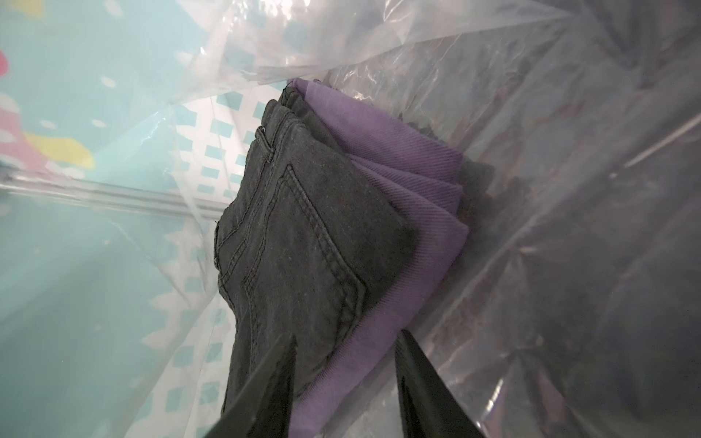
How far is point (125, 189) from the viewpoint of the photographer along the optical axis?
478 millimetres

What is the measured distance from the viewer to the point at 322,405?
155 millimetres

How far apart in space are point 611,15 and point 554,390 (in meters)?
0.124

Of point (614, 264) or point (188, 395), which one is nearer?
point (614, 264)

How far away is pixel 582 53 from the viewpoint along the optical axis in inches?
3.59

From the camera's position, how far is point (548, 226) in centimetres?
9.3

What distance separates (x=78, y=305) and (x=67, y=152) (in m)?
0.232

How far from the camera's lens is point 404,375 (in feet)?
0.267

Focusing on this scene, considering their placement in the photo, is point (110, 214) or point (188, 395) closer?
point (188, 395)

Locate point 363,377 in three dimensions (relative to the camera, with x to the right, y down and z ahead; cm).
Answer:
(1.1, 9.5, 15.0)

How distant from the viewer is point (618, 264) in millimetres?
77

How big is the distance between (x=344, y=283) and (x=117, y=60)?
0.373 metres

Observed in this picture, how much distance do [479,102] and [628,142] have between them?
5.9 centimetres

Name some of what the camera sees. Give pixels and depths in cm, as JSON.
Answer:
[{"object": "folded dark denim trousers", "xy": [303, 227], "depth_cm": 15.8}]

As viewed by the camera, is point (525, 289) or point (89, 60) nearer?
point (525, 289)

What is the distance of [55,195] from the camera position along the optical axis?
43.0cm

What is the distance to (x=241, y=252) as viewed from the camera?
248 mm

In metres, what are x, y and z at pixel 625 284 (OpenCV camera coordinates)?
(0.086, 0.021, 0.075)
